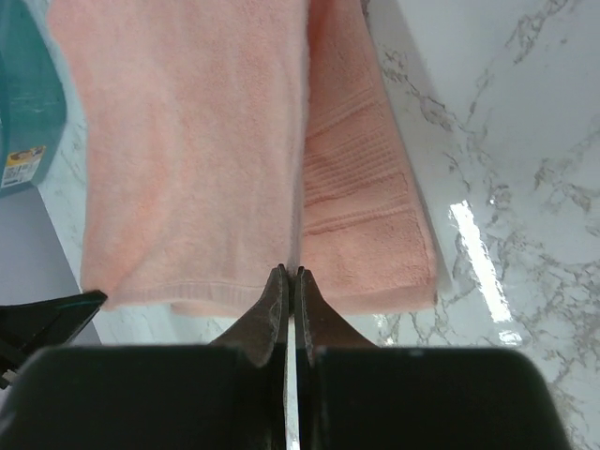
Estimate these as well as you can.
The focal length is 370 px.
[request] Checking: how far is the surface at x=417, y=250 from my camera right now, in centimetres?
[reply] Looking through the camera, the surface at x=417, y=250 is about 21.8cm away.
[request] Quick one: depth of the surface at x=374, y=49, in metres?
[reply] In camera coordinates, the surface at x=374, y=49 has a depth of 0.201m.
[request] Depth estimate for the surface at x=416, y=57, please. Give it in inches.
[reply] In camera coordinates, the surface at x=416, y=57 has a depth of 7.4in.
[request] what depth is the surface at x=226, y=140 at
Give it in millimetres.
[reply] In camera coordinates, the surface at x=226, y=140 has a depth of 279mm.
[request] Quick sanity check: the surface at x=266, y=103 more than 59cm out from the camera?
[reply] no
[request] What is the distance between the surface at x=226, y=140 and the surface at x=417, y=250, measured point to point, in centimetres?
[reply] Going straight from the surface at x=226, y=140 to the surface at x=417, y=250 covers 16.1cm.
